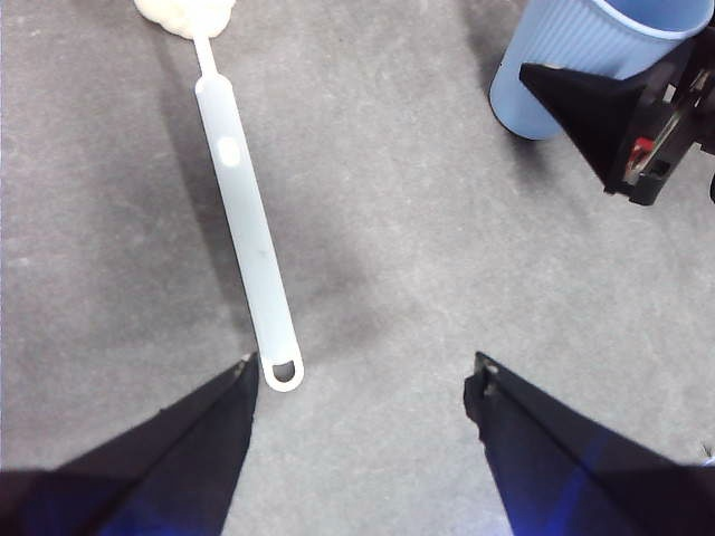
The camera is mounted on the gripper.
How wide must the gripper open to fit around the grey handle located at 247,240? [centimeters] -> 1.8 centimeters, roughly.
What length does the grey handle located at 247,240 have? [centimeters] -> I'd say 16.8 centimeters.
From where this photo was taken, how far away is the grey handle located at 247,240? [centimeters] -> Around 25.2 centimeters.
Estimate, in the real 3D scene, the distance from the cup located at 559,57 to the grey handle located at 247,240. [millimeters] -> The distance is about 187 millimeters.
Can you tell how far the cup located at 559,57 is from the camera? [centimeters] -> 26.7 centimeters, roughly.
